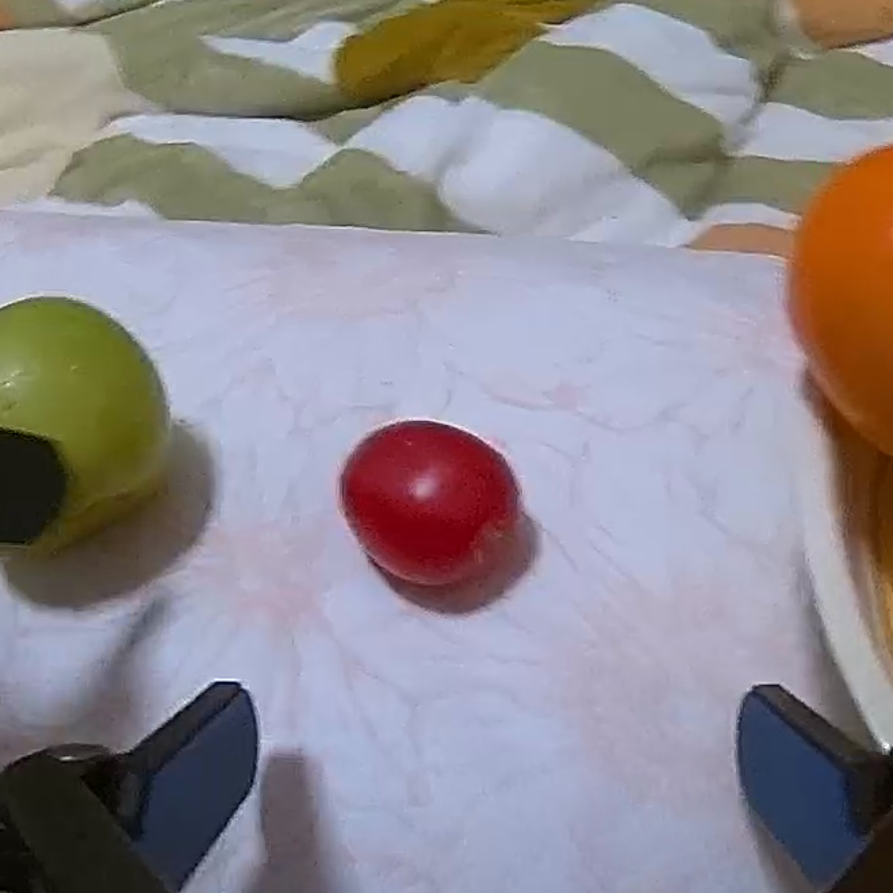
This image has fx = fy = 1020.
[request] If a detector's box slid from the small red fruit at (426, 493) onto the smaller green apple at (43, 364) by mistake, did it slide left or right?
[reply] left
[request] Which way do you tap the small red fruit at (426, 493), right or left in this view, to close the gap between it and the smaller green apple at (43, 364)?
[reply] left
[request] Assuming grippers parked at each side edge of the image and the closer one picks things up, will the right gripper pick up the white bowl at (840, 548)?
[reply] yes
